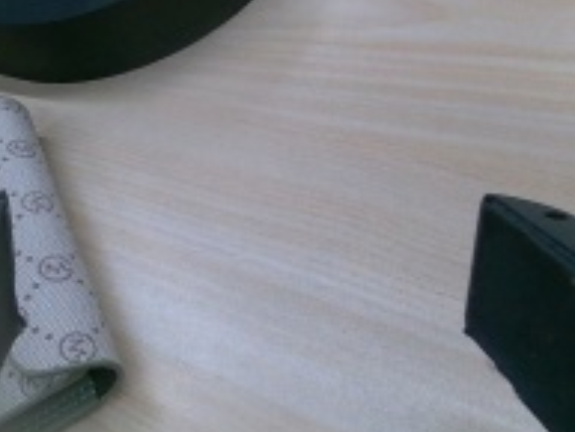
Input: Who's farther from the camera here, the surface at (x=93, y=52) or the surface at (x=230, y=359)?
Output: surface at (x=93, y=52)
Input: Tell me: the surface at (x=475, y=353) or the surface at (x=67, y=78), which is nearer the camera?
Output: surface at (x=475, y=353)
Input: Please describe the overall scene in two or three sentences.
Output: The photograph shows a pale surface with a wood grain, with dark gripper jaws visible at the left and right edges. A light grey item with a repeating pattern of circled emblems lies at the left, partly outside the frame. Part of a dark, rounded object is visible in the upper left corner.
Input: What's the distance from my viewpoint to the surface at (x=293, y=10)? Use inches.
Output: 8.9
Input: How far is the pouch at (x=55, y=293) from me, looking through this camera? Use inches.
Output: 6.0
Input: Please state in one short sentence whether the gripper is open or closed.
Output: The gripper is open.
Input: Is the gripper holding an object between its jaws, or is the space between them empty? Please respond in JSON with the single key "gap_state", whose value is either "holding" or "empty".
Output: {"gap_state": "empty"}
